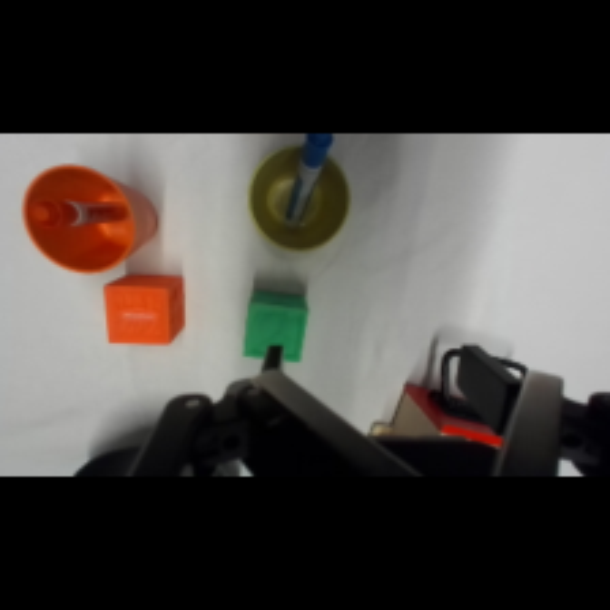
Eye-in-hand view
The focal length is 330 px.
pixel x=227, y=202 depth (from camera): 331 mm.
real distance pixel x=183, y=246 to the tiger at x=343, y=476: Tiger not found.
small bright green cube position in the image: x=276, y=319
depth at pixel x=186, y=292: 351 mm.
